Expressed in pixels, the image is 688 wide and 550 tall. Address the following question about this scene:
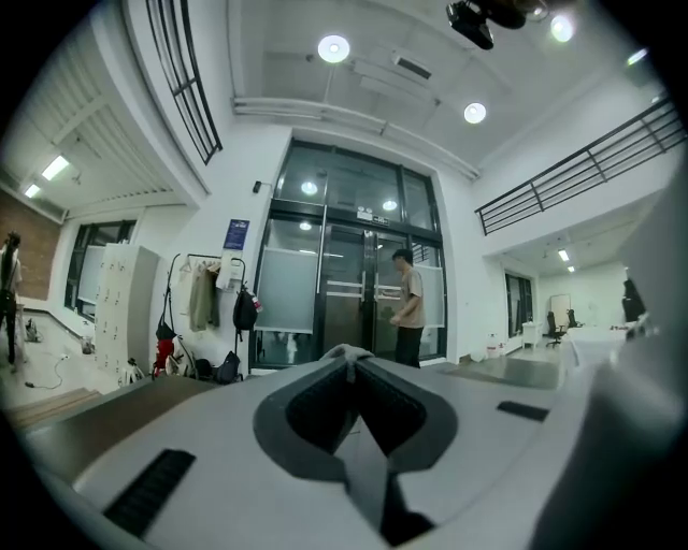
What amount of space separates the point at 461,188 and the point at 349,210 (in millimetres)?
3317

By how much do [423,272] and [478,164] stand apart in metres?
3.757

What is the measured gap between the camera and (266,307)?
7.277 feet

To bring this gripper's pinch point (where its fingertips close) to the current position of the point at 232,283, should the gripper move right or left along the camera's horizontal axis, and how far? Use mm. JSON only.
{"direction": "left", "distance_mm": 1488}

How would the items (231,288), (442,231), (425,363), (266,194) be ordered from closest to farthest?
(231,288) → (266,194) → (425,363) → (442,231)

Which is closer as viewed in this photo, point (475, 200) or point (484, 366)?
point (484, 366)

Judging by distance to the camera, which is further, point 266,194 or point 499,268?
point 499,268

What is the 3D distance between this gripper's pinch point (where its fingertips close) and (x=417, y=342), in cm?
201.0

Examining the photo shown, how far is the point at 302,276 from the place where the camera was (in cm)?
243.5

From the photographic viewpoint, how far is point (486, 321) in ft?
9.561

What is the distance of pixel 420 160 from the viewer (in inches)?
127.79

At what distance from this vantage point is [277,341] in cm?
222.6

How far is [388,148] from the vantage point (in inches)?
119.20

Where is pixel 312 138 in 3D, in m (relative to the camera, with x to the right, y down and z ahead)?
(-0.763, -2.996, 2.823)

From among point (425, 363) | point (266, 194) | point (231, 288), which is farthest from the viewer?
point (425, 363)

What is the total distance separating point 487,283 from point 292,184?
467.0 centimetres

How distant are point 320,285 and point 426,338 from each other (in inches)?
89.74

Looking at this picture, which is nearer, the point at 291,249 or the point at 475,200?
the point at 291,249

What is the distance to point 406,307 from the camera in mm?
1770

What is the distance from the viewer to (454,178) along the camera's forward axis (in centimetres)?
351.1

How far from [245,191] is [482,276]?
4.883 m

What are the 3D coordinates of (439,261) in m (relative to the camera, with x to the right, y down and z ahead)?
(1.978, -0.342, 3.258)

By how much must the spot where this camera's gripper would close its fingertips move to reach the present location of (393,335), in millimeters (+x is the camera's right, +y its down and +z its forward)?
(778, 946, 2526)

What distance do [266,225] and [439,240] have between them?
3.382m

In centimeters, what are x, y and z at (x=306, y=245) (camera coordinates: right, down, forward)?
(-65.8, -51.3, 254.7)

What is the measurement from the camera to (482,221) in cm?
332.9

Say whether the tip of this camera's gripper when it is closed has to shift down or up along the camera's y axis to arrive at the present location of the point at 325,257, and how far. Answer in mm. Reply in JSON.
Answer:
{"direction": "up", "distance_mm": 371}
